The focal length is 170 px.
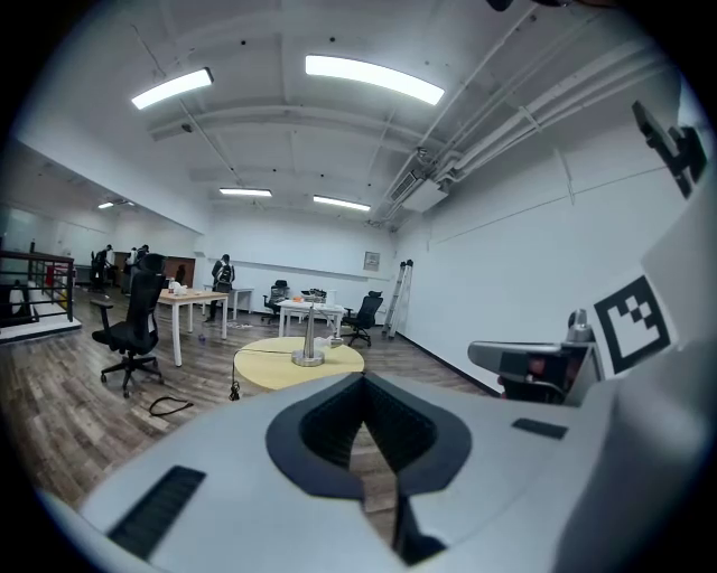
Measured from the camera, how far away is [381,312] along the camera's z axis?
503.7 centimetres

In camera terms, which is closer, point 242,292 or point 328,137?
point 328,137

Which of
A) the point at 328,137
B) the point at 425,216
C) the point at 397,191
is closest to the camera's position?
the point at 328,137

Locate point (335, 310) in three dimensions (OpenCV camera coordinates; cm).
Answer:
(-32.9, 30.5, 221.7)

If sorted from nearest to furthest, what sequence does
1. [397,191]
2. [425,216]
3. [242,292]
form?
[397,191] → [425,216] → [242,292]

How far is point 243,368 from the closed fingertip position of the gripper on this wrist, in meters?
0.665

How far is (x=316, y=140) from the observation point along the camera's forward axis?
7.513 feet

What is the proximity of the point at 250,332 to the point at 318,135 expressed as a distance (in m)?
3.688

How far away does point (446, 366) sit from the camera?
2399 millimetres

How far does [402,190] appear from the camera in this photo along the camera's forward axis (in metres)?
2.739

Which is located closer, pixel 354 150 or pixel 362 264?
pixel 354 150

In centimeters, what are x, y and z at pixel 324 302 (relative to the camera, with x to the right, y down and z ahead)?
(-89.8, 37.8, 415.8)

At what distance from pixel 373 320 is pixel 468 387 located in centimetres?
205.1

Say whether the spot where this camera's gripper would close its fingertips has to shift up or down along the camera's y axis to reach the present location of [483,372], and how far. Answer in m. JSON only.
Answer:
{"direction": "down", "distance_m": 1.022}

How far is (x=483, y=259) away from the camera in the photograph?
199.2 centimetres

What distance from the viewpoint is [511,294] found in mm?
1552

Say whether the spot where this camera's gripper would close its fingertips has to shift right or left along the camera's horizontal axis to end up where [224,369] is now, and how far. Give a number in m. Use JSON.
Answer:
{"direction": "left", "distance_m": 1.515}

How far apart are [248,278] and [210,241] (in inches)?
70.03

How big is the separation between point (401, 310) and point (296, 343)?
11.273 feet

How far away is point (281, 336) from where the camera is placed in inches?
80.73

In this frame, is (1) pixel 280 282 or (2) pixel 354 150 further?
(1) pixel 280 282

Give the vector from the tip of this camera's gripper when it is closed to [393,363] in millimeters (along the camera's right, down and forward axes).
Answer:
(508, 1116, 2351)

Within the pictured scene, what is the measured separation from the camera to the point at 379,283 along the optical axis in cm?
500.4

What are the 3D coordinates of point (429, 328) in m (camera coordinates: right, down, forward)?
(1.299, 0.768, 3.000)

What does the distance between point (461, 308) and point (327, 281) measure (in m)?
3.471

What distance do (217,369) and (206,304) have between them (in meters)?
3.800

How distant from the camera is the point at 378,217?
4506 mm
